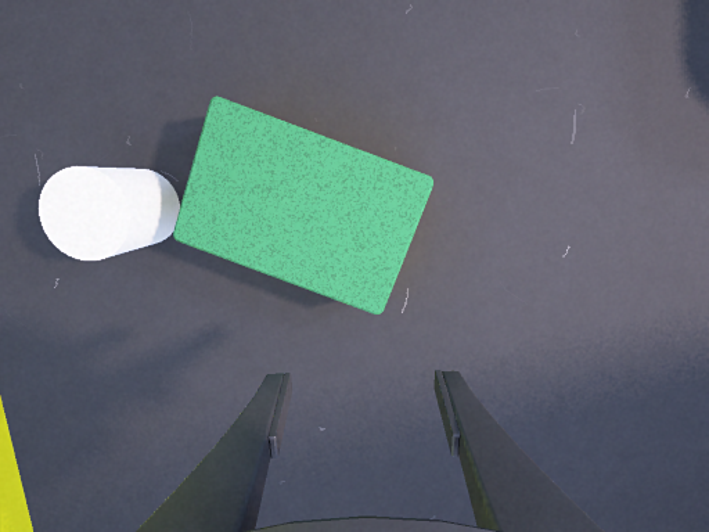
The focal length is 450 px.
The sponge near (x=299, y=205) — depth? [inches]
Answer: 6.7 inches
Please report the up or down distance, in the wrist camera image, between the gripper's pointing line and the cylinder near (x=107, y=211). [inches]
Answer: up: 1.1 inches
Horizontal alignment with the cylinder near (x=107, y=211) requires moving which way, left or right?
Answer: left
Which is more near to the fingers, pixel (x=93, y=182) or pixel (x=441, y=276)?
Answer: pixel (x=441, y=276)
